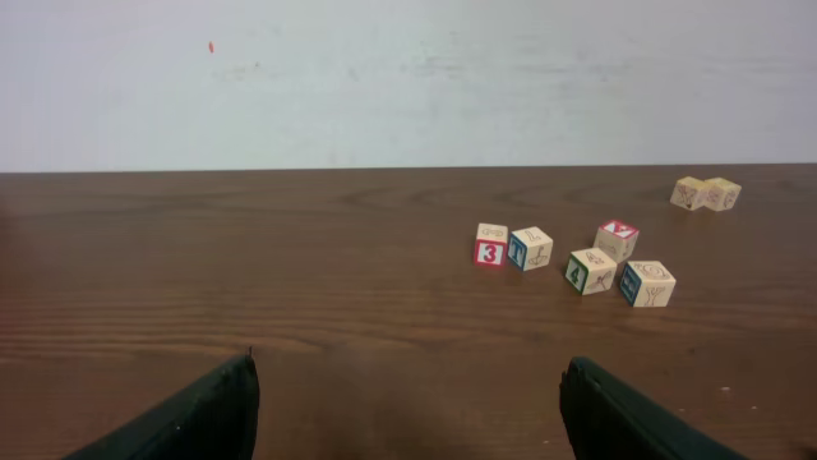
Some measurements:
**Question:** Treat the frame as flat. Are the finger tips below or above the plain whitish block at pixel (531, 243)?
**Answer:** below

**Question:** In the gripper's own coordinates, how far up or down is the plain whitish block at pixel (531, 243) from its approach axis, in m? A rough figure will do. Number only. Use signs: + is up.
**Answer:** -0.11

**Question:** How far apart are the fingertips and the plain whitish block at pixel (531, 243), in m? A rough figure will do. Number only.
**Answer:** 0.32

